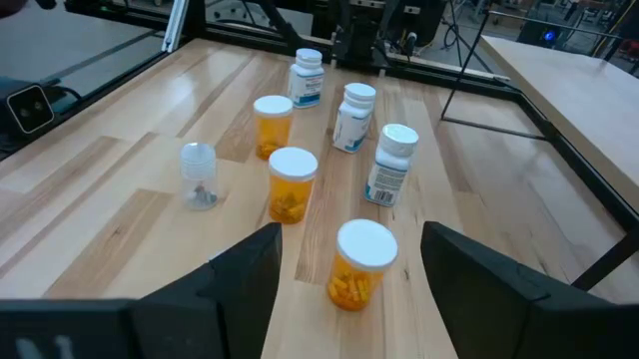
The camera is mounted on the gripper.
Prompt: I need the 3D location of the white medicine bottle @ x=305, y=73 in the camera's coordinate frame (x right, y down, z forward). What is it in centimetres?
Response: (-3.0, -16.4, 48.8)

